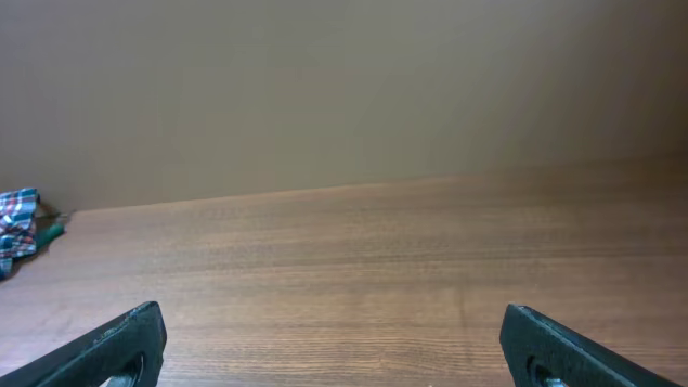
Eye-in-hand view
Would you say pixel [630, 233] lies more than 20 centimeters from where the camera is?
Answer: Yes.
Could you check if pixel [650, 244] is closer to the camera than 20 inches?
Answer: Yes.
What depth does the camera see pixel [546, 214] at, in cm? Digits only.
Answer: 45.6
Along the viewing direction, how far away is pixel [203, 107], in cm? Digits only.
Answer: 58.2
